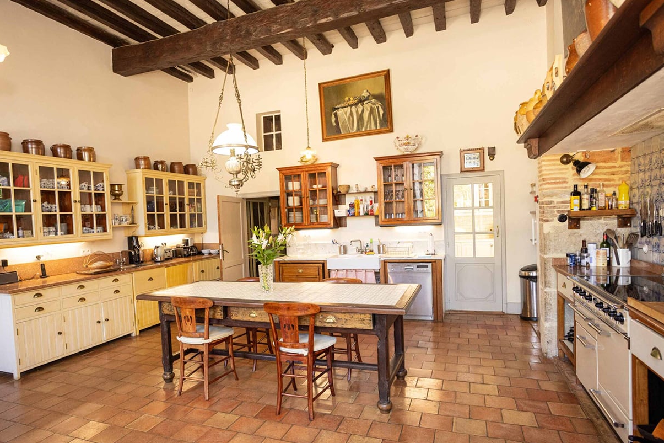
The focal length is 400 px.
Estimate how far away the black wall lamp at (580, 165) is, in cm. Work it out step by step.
Opposite edges: (559, 158), (594, 171)
Physical size ≈ 35.4 cm
Size in the image = √((594 − 559)² + (171 − 158)²) = 37 px
Distance = focal length × physical size ÷ size in the image = 400 × 35.4 ÷ 37 = 382.7 cm
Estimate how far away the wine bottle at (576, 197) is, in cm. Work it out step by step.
Opposite edges: (575, 184), (575, 211)
Physical size ≈ 25.7 cm
Size in the image = 211 − 184 = 27 px
Distance = focal length × physical size ÷ size in the image = 400 × 25.7 ÷ 27 = 380.7 cm
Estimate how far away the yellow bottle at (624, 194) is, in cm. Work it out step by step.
Opposite edges: (623, 180), (623, 209)
Physical size ≈ 26.9 cm
Size in the image = 209 − 180 = 29 px
Distance = focal length × physical size ÷ size in the image = 400 × 26.9 ÷ 29 = 371.0 cm
